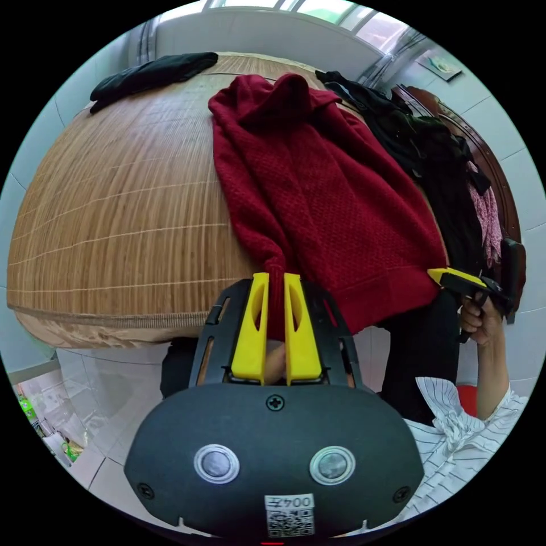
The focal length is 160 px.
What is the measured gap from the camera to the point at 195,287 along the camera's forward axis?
15.5 centimetres

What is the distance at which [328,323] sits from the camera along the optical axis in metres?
0.08

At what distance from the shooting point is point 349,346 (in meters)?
0.07

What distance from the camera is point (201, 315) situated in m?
0.15

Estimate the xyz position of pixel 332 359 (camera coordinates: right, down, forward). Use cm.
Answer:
(2.6, 3.7, 6.6)

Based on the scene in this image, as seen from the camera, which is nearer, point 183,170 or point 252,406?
point 252,406

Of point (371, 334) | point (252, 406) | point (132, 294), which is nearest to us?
point (252, 406)

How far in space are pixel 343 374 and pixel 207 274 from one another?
150mm

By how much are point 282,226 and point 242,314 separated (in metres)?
0.12

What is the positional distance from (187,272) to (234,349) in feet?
0.39

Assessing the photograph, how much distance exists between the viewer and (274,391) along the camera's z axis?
0.05 meters

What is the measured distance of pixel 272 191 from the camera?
0.566 feet

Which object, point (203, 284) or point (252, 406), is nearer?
point (252, 406)

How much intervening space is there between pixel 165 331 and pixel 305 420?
16.7 cm

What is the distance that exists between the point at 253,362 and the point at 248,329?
0.71 inches

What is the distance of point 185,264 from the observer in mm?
155

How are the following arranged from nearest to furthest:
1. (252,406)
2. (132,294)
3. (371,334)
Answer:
(252,406) → (132,294) → (371,334)

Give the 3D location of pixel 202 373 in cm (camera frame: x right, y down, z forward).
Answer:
(-3.3, 4.3, 6.1)

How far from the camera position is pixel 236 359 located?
0.07 meters

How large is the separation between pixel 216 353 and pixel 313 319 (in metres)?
0.05

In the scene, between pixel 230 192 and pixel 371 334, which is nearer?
pixel 230 192

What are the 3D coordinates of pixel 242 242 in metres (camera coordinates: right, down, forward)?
(-0.035, -0.040, 0.170)

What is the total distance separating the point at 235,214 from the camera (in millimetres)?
172
